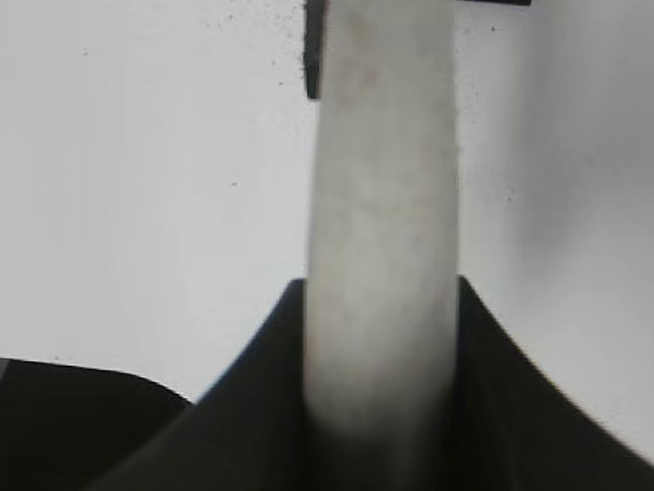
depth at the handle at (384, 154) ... 0.087 m
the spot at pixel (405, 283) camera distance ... 0.089 m
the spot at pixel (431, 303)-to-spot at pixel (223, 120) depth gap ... 0.158 m
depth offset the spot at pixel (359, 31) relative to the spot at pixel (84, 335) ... -0.215 m
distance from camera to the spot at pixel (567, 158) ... 0.237 m
